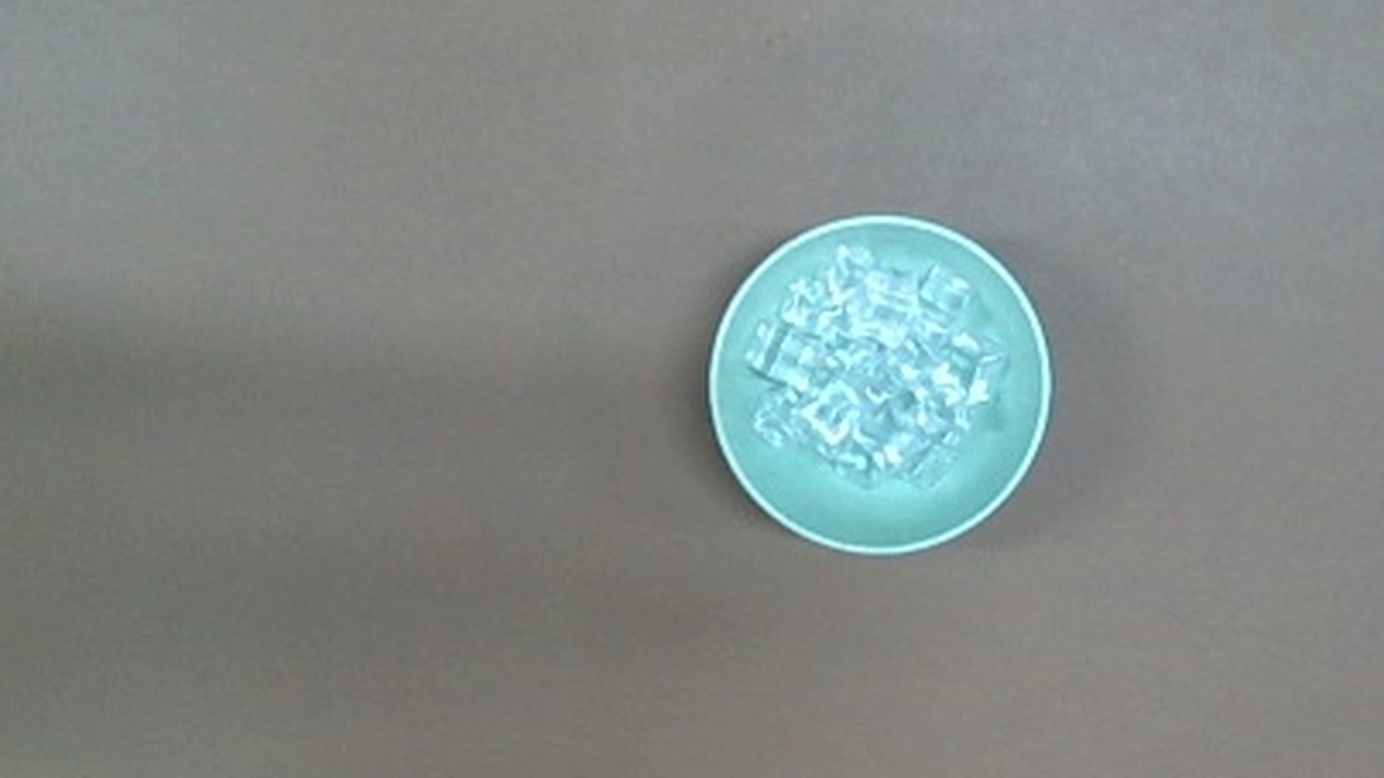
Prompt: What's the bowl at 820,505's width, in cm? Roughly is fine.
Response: 14

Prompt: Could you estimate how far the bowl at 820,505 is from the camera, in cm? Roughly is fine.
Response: 55

